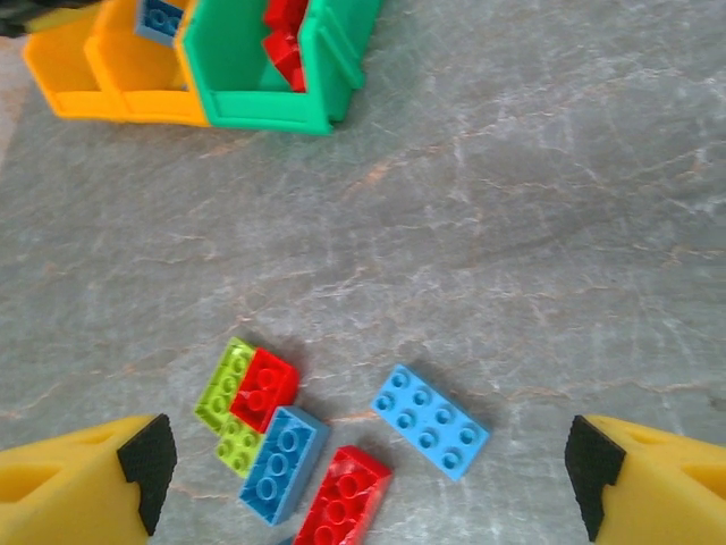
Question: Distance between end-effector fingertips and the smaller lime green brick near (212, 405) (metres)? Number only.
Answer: 0.262

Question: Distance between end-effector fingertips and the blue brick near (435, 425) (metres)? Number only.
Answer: 0.165

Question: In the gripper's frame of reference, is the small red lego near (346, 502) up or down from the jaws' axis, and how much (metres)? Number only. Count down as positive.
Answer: 0.159

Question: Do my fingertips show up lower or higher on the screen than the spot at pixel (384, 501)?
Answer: higher

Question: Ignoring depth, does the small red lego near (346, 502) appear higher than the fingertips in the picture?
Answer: no

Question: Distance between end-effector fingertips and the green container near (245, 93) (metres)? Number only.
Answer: 0.312

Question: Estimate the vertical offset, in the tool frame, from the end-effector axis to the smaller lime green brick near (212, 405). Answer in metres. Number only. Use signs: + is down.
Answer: 0.157

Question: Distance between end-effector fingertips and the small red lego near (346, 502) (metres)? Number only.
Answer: 0.189

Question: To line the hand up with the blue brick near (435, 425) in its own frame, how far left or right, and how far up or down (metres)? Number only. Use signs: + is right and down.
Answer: (0.037, 0.113)

